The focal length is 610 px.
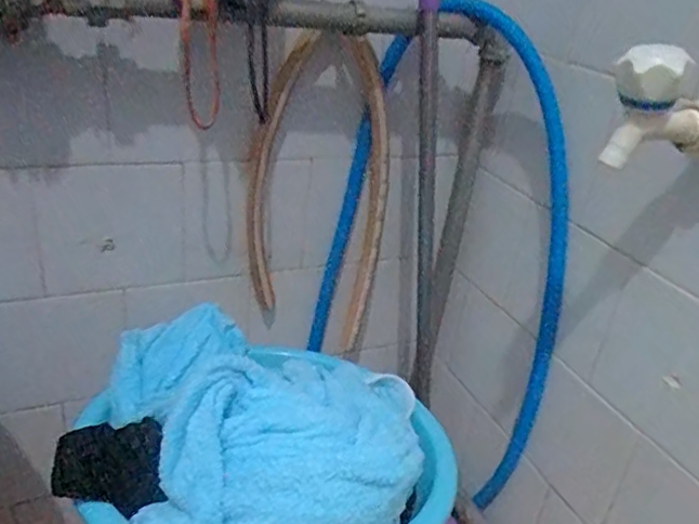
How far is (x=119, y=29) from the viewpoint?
1.894ft

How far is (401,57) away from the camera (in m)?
0.662

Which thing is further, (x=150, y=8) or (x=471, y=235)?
(x=471, y=235)

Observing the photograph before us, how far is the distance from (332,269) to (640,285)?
37.6cm

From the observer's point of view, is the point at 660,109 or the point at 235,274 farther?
the point at 235,274

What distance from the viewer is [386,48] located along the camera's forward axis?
0.669 m

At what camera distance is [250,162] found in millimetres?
679

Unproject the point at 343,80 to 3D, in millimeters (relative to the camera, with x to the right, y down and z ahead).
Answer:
(-7, -203, 684)

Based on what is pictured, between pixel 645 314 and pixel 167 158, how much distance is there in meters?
0.514

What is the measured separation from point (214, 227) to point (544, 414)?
44.5 centimetres

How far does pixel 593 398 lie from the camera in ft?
2.122

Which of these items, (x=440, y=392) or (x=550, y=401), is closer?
(x=550, y=401)

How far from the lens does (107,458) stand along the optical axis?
481 millimetres

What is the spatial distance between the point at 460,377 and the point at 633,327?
1.015ft

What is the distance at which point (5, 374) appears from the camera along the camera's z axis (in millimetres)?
712

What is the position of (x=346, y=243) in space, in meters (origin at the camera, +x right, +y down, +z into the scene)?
(-0.004, -0.025, 0.793)

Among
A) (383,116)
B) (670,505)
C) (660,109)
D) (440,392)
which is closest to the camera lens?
(660,109)

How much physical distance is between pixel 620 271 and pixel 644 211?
65 mm

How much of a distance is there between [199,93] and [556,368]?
480 mm

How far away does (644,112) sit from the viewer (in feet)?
1.351

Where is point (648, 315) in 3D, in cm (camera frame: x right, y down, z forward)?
(27.9, 5.0, 57.0)

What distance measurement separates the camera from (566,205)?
632mm

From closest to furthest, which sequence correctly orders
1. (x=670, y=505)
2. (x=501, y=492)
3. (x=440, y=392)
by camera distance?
(x=670, y=505) < (x=501, y=492) < (x=440, y=392)
